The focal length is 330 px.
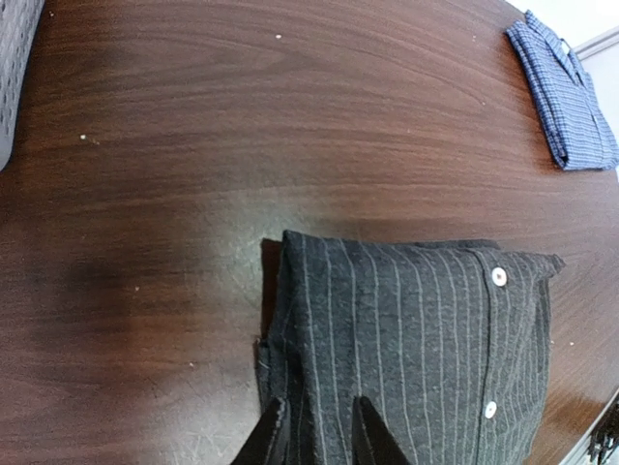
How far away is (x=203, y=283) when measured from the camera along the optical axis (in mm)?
163

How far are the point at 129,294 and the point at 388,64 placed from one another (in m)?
0.24

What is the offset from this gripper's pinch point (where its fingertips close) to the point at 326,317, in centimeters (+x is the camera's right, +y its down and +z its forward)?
(0.3, -1.8, 5.4)

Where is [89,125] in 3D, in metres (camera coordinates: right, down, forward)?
(-0.128, -0.066, 0.144)

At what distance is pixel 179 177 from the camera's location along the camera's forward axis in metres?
0.16

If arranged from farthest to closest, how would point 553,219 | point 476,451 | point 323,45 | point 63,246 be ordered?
point 553,219, point 323,45, point 476,451, point 63,246

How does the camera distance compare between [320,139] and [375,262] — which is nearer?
[375,262]

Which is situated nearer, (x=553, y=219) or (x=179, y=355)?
(x=179, y=355)

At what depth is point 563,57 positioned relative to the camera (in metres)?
0.33

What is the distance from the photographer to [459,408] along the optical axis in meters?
0.16

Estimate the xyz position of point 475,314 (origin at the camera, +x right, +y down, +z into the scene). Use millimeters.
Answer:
(92, 42, 171)

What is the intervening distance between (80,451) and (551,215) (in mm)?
463

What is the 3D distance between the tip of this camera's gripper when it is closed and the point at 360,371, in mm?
59

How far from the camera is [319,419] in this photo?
5.38 inches

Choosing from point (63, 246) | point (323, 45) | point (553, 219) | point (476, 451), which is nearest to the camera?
point (63, 246)

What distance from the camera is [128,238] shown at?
0.490ft

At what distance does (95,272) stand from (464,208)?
258 mm

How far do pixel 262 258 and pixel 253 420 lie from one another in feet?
0.31

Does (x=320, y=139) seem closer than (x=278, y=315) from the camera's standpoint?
No

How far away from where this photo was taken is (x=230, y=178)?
0.572ft

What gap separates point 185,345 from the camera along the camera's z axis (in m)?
0.15

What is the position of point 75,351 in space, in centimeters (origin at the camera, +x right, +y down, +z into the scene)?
(-12.5, 5.6, 13.1)

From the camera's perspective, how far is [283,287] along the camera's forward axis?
0.527 feet

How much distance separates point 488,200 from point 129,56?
29.6cm

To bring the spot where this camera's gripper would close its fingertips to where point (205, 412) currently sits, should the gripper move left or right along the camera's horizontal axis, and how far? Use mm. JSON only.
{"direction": "left", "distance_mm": 62}

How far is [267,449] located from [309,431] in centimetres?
8.6

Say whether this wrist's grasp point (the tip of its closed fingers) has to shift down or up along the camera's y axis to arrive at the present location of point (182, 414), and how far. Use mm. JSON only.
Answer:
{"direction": "down", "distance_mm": 39}
